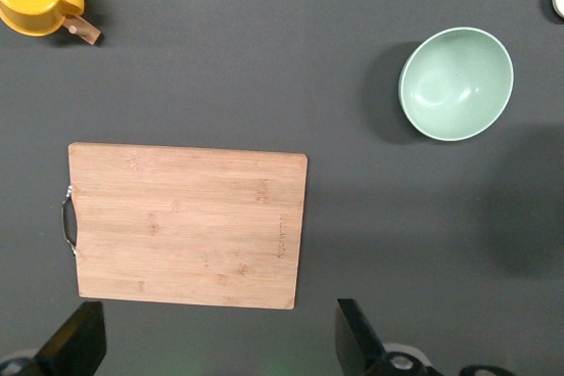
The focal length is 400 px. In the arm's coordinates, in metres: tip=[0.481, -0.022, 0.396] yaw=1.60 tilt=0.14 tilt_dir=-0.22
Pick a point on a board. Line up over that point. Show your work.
Board: pixel (183, 225)
Spot straight below the gripper: (248, 157)
Gap right in the image ≈ -0.097 m
Gap up in the image ≈ -0.099 m
Image right, in the arm's axes = (cos(yaw), sin(yaw)) = (cos(1.60), sin(1.60)) = (-0.029, 1.000)
Image up, in the arm's axes = (-sin(yaw), cos(yaw)) = (-1.000, -0.029)
Move = gap right × image right + gap up × image up = -0.097 × (-0.029, 1.000) + (-0.099) × (-1.000, -0.029) = (0.102, -0.094) m
Goal = tip + move = (0.481, -0.022) + (0.102, -0.094) = (0.583, -0.116) m
Length of the move = √(0.102² + (-0.094)²) = 0.139 m
Already lined up (within 0.02 m)? 0.139 ≥ 0.02, so no
